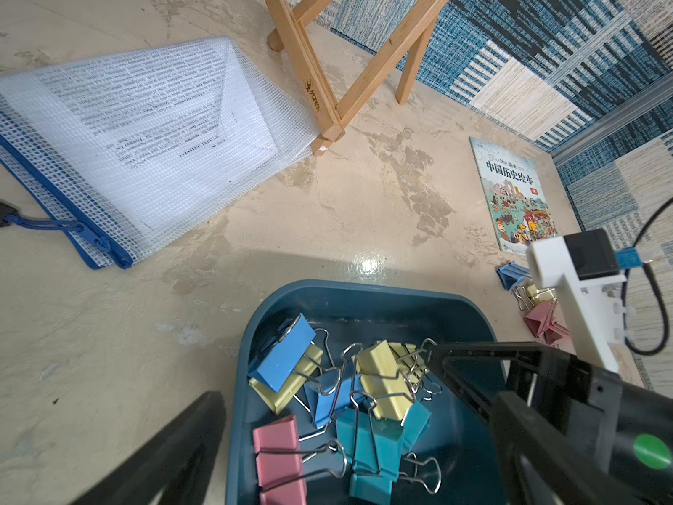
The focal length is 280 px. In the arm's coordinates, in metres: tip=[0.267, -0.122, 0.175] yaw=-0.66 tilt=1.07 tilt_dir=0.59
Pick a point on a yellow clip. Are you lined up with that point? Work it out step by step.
Yellow clip: at (376, 360)
Spot straight below the gripper: (258, 410)
Error right in the picture ≈ 0.080 m
Error up in the picture ≈ 0.034 m
Picture right, in the arm's axes = (cos(yaw), sin(yaw)) = (cos(-0.66), sin(-0.66)) = (0.790, -0.613)
Picture up, in the arm's axes = (-sin(yaw), cos(yaw)) = (0.613, 0.790)
Move = error right · picture right + error up · picture up = 0.080 · (0.790, -0.613) + 0.034 · (0.613, 0.790) = (0.084, -0.022) m
Goal = tip + move = (0.267, -0.122) + (0.084, -0.022) = (0.351, -0.144) m
Length of the move = √(0.084² + (-0.022)²) = 0.087 m
Lined up (within 0.02 m)? 0.087 ≥ 0.02, so no
